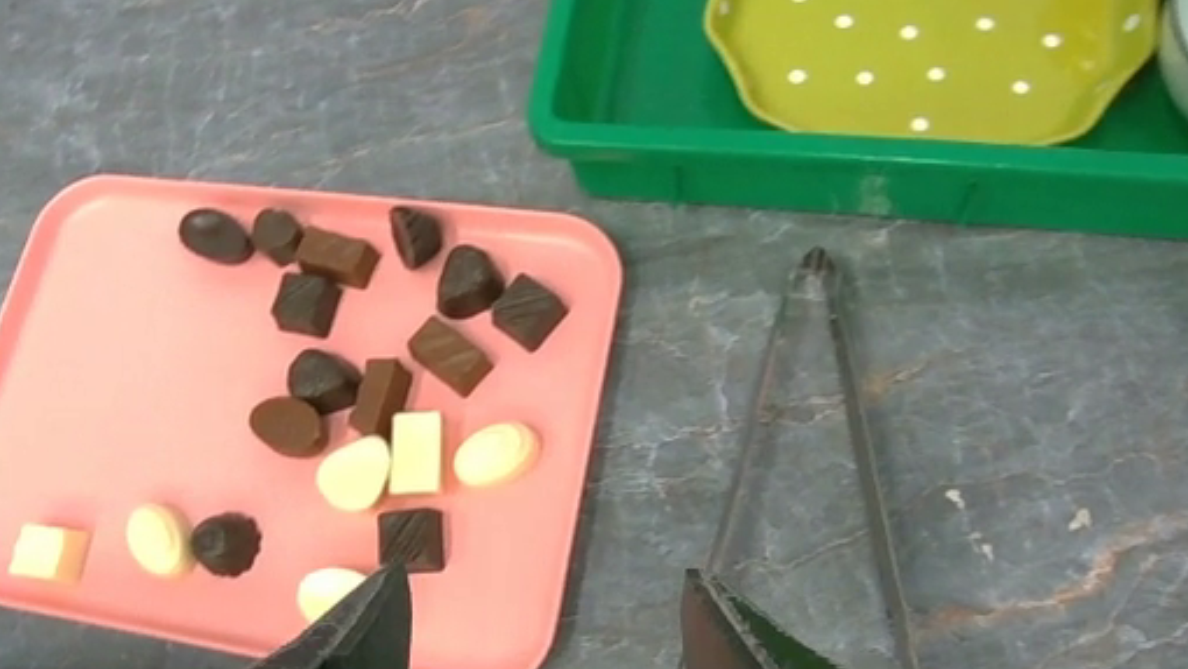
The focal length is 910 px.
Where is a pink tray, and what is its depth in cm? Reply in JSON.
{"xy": [133, 350], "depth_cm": 44.4}
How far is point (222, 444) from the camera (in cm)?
42.2
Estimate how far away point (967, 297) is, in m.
0.391
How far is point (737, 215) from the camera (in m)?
0.419
